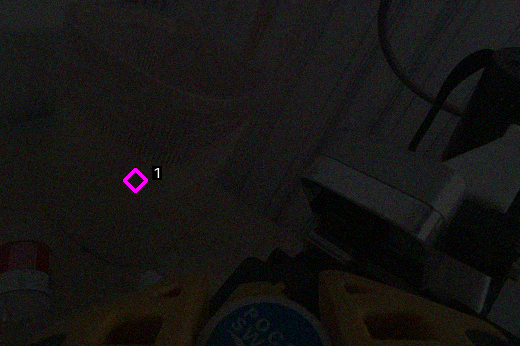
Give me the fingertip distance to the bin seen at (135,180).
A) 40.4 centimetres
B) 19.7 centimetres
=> A
